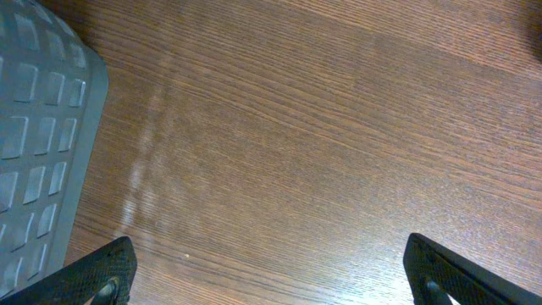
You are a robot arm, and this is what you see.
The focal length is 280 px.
When you look at this photo, can you tell me which of the two, the point at 114,186 or the point at 428,245, is positioned farther away from the camera that took it? Format: JSON
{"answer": "point at 114,186"}
When you look at this photo, can you tell me which of the two, the point at 17,130 or the point at 310,45, is positioned farther away from the camera that took it? Format: JSON
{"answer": "point at 310,45"}
When you look at this photo, can you tell me which of the two, the point at 24,143 or the point at 438,144, is positioned farther away from the camera that took it? Format: JSON
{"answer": "point at 438,144"}
Depth of the point at 296,255 from the viewer? (in cm) Round it. Format: JSON
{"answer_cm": 26}
how far the point at 428,245 from the point at 17,130
(in cm) Round it. Format: JSON
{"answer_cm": 22}
